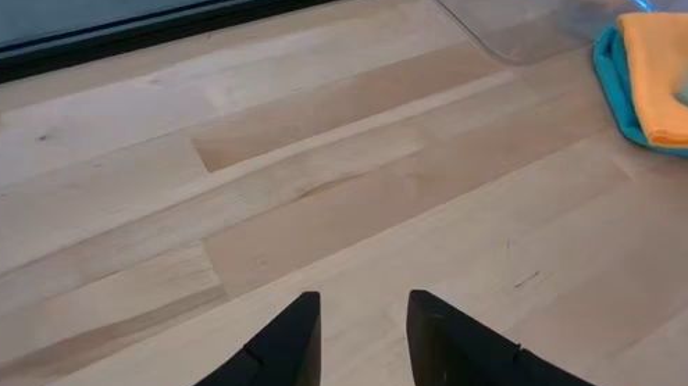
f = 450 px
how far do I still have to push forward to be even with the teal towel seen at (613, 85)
I'd say 31.9 cm.

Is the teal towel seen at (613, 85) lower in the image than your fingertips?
No.

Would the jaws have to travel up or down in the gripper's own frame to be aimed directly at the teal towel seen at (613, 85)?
Shift up.

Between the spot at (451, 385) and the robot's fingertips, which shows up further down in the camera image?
The spot at (451, 385) is further down in the camera image.

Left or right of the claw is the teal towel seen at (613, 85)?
Right, no doubt.

